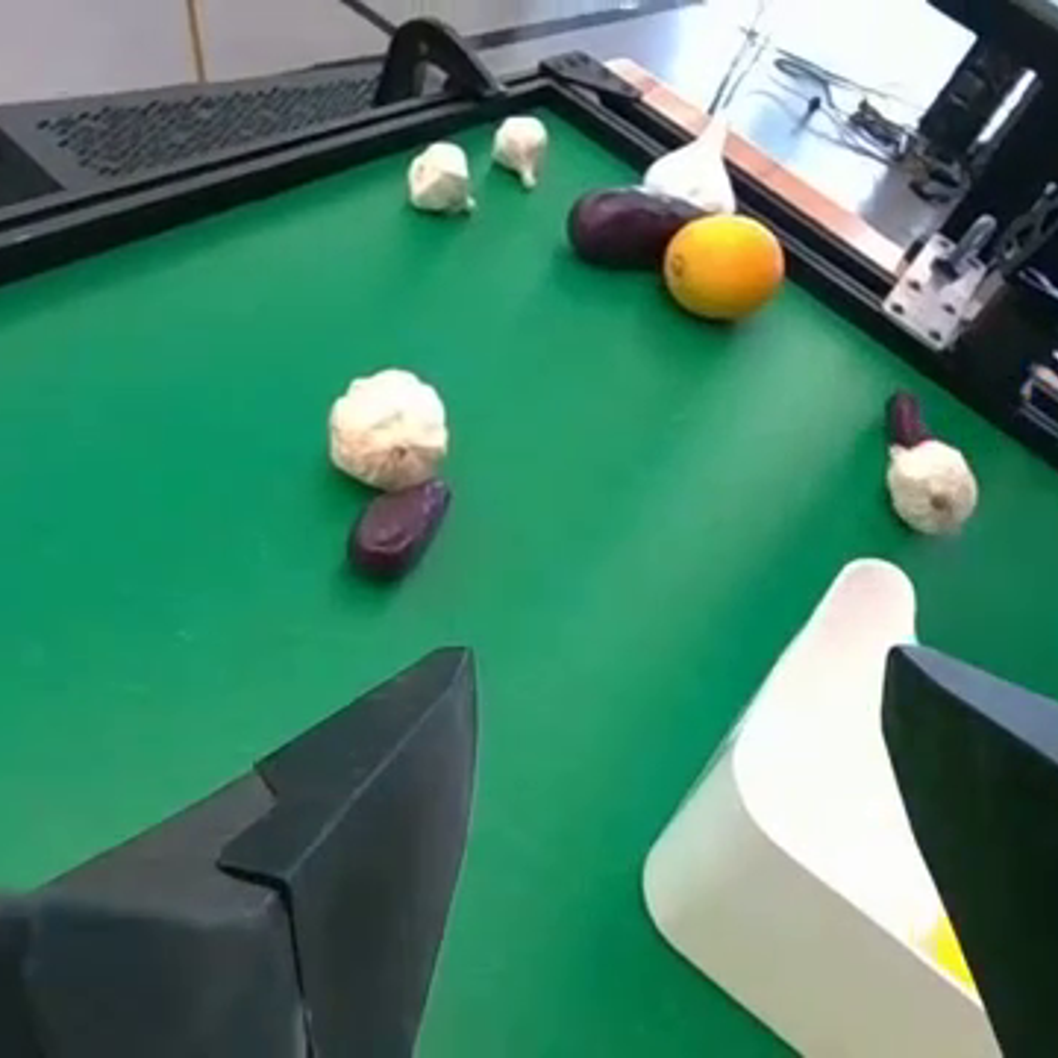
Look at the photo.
If you ran a tape measure from the lens to each object, which of the whitish garlic-like bulb at (386,412) or the garlic bulb at (521,133) would give the smaller reading?
=> the whitish garlic-like bulb
If the image is covered over from the top downward, is the garlic bulb at (521,133) hidden before the whitish garlic-like bulb at (386,412)?
=> yes
